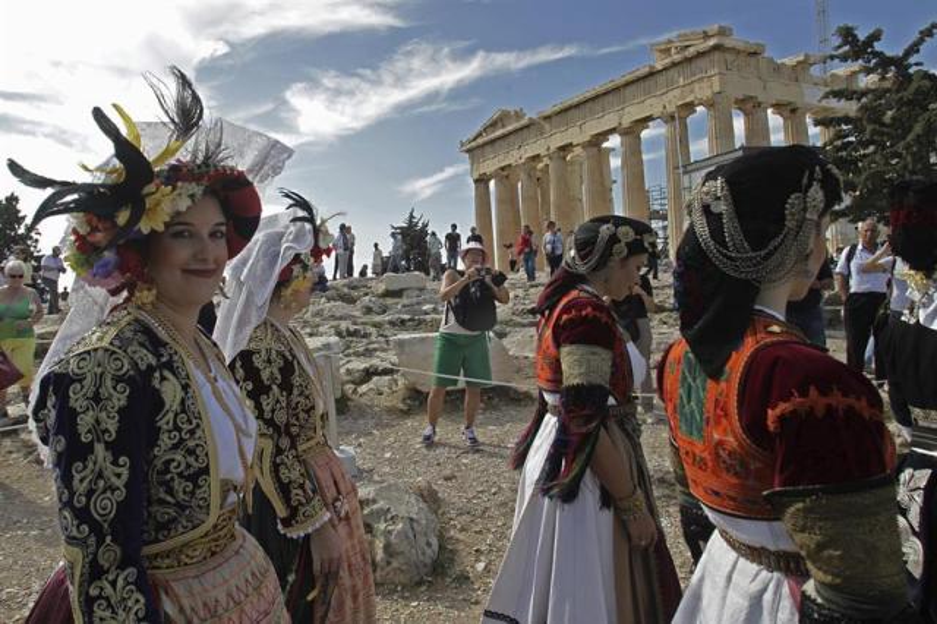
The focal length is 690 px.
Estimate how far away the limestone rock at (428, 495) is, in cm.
513.3
